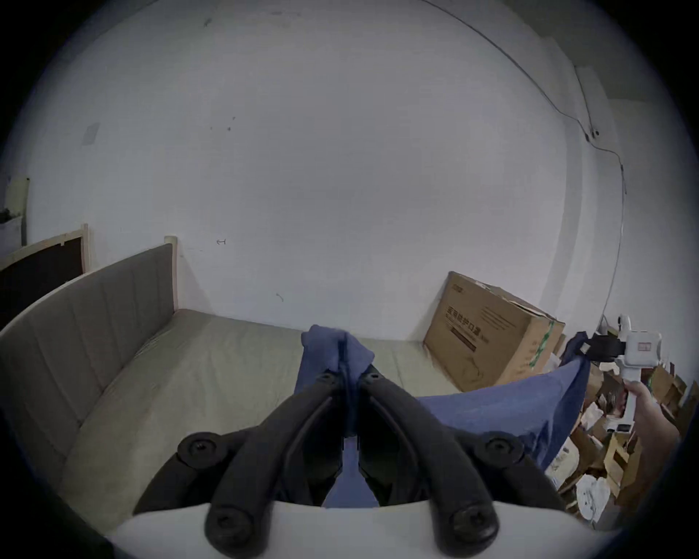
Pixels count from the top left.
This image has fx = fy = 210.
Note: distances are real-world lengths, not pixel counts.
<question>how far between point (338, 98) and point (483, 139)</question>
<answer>~901 millimeters</answer>
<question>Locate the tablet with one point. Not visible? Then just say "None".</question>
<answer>None</answer>
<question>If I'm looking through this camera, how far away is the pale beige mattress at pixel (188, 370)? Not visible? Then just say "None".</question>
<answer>~555 millimeters</answer>
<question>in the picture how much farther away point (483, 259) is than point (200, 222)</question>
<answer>~385 millimeters</answer>
